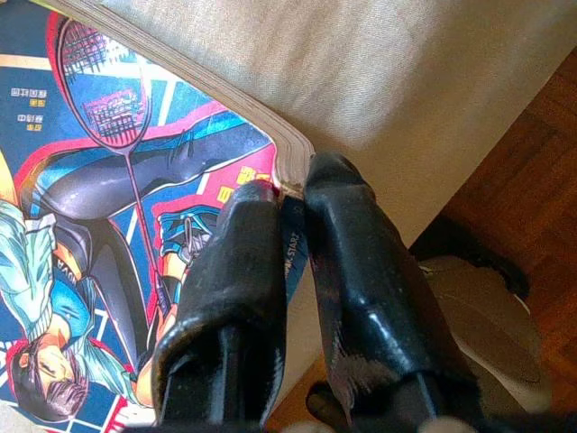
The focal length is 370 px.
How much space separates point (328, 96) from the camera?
0.142 meters

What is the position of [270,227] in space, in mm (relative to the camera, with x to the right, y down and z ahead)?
(-3, 3, 66)

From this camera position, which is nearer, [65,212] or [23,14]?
[23,14]

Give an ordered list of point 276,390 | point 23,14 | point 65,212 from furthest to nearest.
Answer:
1. point 65,212
2. point 23,14
3. point 276,390

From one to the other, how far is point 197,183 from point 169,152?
0.018 meters

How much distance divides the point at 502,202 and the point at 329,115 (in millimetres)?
810

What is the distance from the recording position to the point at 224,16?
141 mm

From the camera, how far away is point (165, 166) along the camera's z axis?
0.136 meters

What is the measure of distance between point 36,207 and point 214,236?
0.134 m

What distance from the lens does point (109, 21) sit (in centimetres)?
13.8

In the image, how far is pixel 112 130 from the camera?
0.466ft

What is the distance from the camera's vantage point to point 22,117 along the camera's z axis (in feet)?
0.490

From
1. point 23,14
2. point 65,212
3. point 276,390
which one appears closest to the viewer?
point 276,390

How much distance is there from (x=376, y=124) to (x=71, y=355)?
0.575 feet

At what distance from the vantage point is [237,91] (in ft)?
0.444

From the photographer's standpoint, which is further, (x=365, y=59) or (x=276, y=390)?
(x=365, y=59)

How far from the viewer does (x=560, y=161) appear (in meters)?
0.727

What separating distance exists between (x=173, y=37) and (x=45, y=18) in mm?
47

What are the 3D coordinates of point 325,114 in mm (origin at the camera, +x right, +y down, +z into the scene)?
(16, -39, 141)

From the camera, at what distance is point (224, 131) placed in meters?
0.129

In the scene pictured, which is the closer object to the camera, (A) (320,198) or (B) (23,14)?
(A) (320,198)

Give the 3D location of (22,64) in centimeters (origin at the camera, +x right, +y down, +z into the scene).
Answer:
(-10.5, -5.9, 14.3)

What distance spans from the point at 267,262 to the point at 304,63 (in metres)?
0.102
